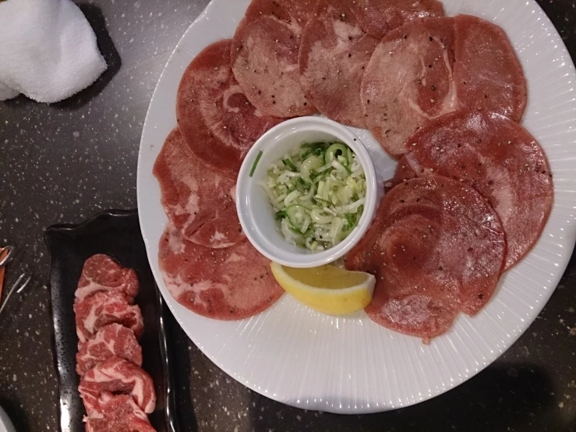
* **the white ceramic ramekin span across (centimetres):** 8.2
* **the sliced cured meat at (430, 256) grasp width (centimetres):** 9.0
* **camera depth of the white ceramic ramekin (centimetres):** 42.3
